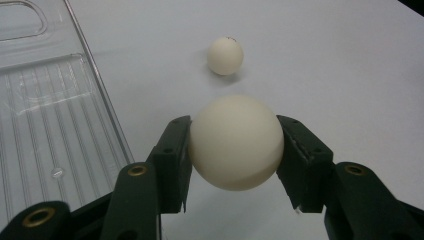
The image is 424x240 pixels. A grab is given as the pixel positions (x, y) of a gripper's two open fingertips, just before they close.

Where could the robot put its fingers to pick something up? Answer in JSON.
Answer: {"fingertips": [[202, 47], [238, 89]]}

